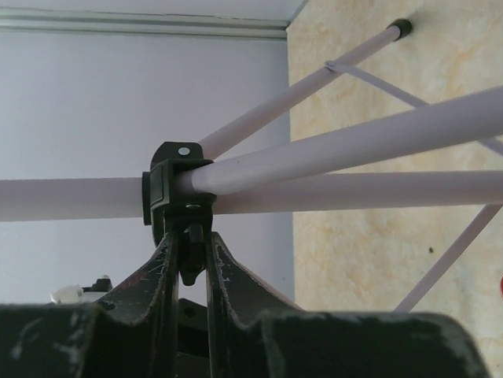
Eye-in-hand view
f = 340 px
[request] Where, right or left, would the silver leg @ column 485, row 114 be in a left-right mirrored copy of the picture?
[reply] left
[request] Within the frame, could more equal-width items be lined up side by side to the left of the silver leg @ column 485, row 114 than to its right?
[reply] yes
[request] With y measured downward from the top of the image, whose center has the lower y number, the silver leg @ column 485, row 114 or the black clamp @ column 178, row 210?
[reply] the silver leg
[request] Does `assert z(the black clamp @ column 178, row 210) >= z(the silver leg @ column 485, row 114)` pass, with z the distance along the camera's optical axis?
[reply] yes
